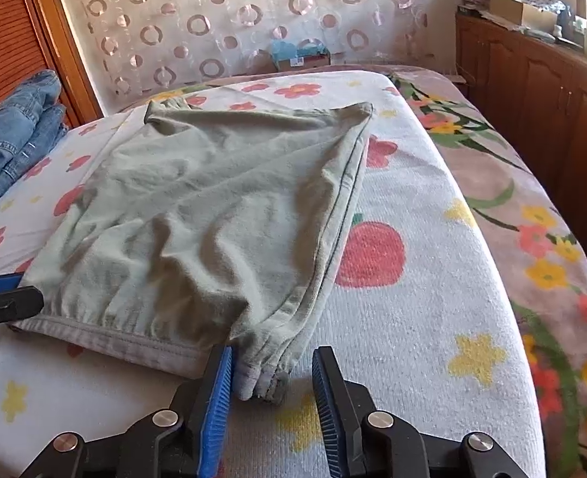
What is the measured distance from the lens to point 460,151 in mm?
742

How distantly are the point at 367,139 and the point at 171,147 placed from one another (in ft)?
0.55

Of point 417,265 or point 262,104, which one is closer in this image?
point 417,265

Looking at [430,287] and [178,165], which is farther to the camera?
[178,165]

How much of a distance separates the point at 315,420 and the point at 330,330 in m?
0.04

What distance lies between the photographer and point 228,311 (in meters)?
0.14

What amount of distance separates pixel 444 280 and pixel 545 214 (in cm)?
59.2

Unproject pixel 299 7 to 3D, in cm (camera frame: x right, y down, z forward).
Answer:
(5.8, -139.8, 169.5)

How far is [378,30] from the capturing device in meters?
1.73

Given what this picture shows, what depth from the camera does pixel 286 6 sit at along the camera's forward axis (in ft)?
5.56

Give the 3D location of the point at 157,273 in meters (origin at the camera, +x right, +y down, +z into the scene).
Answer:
(-0.073, 0.018, 0.173)

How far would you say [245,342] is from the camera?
126 mm

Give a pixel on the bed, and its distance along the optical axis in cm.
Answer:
(412, 336), 13.6 cm

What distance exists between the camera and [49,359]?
147 millimetres

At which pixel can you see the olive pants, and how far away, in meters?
(199,205), 0.216 meters

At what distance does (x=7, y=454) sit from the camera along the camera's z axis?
0.10 m

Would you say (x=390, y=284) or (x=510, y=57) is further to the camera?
(x=510, y=57)

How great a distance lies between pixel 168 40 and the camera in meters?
1.80

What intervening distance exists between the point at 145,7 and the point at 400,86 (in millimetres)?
1666
